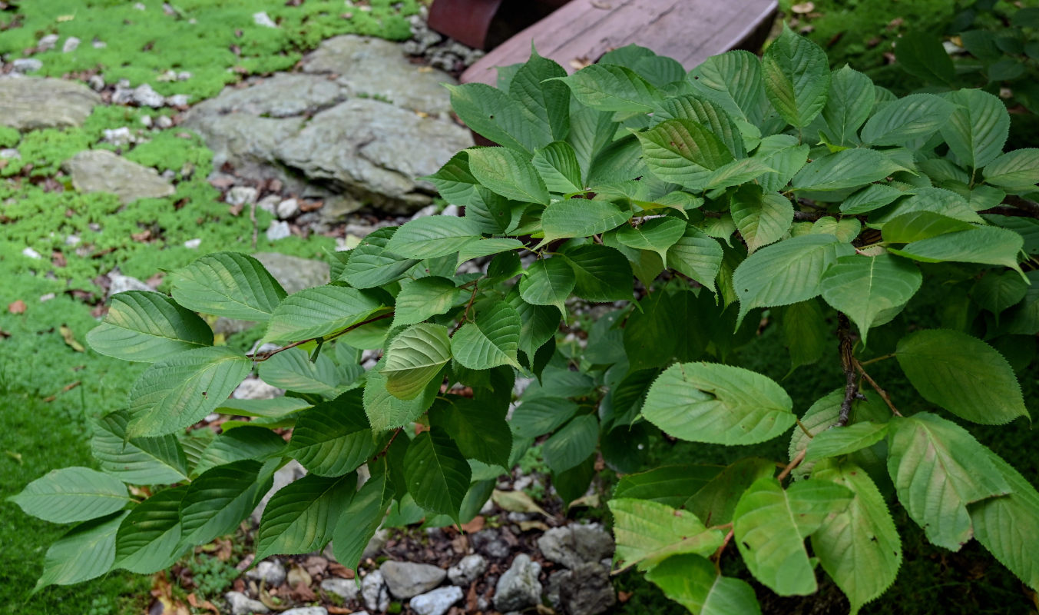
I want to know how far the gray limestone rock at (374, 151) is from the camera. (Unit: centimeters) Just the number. 205.9
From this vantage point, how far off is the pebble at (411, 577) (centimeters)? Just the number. 136.8
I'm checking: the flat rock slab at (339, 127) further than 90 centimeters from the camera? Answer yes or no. Yes.
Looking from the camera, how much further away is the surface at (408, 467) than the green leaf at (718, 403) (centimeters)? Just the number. 11.5
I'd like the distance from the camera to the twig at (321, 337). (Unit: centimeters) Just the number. 78.2
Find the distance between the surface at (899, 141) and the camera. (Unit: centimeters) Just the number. 81.7
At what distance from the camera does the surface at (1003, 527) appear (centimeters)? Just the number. 66.8
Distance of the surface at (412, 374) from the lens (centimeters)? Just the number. 73.3
